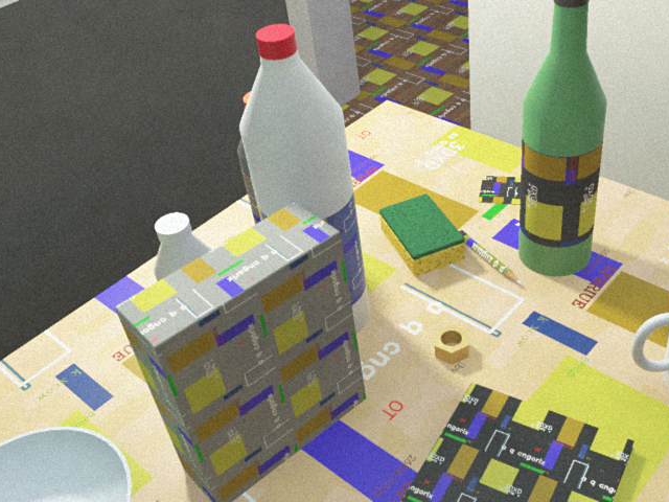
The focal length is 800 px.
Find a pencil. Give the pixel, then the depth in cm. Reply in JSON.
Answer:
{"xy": [489, 257], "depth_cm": 84.7}

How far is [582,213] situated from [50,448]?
1.761ft

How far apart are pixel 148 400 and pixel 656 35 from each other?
2.547 ft

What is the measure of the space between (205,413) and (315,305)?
116 millimetres

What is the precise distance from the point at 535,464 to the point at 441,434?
0.271ft

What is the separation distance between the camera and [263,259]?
0.593m

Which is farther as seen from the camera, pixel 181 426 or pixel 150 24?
pixel 150 24

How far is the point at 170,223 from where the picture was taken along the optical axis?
718mm

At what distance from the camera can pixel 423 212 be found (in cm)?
88.5

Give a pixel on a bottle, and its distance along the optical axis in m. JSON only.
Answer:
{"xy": [302, 151], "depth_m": 0.647}

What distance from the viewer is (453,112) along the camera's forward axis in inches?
113.55

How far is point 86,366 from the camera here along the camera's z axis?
814 mm

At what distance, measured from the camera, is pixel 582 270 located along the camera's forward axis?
32.56 inches

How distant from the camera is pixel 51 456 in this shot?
707 millimetres

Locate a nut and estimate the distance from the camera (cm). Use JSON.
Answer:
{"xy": [452, 337], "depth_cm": 77.0}

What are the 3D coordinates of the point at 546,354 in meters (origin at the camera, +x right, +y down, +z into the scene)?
(0.200, 0.097, 0.748)

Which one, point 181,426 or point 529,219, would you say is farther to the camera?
point 529,219

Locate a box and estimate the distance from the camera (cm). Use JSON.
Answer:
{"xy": [250, 349], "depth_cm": 60.1}

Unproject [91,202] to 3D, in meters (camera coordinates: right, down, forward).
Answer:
(-0.324, -0.065, 1.085)

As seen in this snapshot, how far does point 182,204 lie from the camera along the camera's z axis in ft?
3.948

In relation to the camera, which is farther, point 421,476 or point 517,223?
point 517,223
